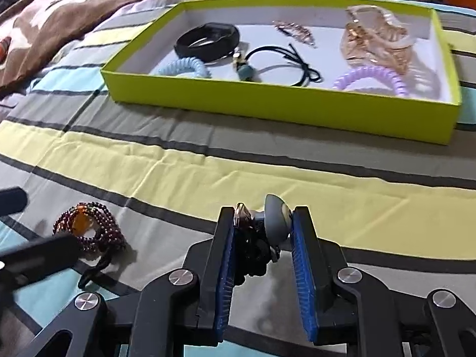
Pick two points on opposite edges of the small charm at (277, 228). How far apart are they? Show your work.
True span ≈ 1.9 cm
Edges: (277, 195), (277, 247)
Span in pixels = 247 − 195 = 52 px
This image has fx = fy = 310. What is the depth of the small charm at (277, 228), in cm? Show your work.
Distance from the camera = focal length × true span ÷ span in pixels = 310 × 1.9 ÷ 52 = 11.3 cm
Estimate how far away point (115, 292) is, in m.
0.140
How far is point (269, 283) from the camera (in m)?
0.137
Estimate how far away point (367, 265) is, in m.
0.135
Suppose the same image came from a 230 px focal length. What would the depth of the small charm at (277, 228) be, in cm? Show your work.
Distance from the camera = focal length × true span ÷ span in pixels = 230 × 1.9 ÷ 52 = 8.4 cm
